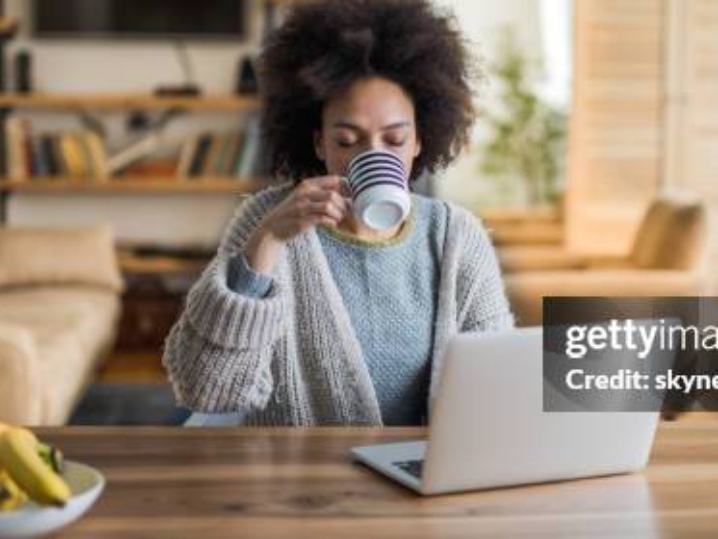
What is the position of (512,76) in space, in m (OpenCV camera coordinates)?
(0.73, -0.92, 5.98)

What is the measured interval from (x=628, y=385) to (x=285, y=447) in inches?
17.1

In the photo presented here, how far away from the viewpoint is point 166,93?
5.80m

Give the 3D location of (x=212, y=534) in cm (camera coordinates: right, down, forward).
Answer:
(-14, 26, 126)

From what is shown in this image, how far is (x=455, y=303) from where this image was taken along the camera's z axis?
207cm

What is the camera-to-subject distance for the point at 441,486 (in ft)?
4.53

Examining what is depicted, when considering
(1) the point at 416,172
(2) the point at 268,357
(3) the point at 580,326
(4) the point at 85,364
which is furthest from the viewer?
(4) the point at 85,364

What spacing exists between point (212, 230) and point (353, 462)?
468 cm

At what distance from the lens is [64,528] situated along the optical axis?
4.17 feet

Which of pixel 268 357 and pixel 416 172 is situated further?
pixel 416 172

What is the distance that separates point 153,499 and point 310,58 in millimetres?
968

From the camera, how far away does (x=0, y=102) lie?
5.70m

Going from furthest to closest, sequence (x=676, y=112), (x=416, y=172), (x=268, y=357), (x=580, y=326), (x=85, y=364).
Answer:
(x=676, y=112)
(x=85, y=364)
(x=416, y=172)
(x=268, y=357)
(x=580, y=326)

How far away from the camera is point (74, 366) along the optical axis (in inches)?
160

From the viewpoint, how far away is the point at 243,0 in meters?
5.89

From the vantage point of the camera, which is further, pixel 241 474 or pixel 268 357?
pixel 268 357

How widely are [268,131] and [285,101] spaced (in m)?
0.07

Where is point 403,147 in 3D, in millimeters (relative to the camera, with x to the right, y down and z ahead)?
(70, -194, 2007)

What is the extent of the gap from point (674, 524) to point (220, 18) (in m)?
4.91

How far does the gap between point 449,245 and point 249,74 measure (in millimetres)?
3846

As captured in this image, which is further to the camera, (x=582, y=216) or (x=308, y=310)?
(x=582, y=216)

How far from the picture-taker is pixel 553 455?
4.65 ft

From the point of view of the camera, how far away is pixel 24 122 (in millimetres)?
5818
